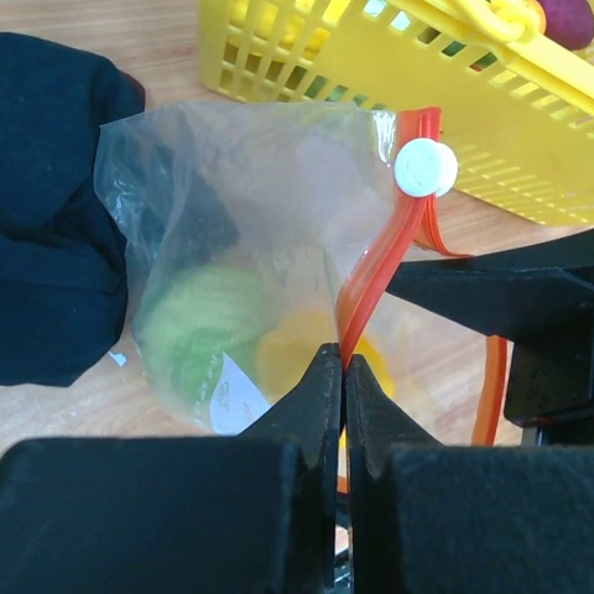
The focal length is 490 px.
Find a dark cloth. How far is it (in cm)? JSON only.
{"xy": [34, 266], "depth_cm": 25.2}
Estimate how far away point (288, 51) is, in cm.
28.7
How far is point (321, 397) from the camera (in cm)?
10.2
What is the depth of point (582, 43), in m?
0.507
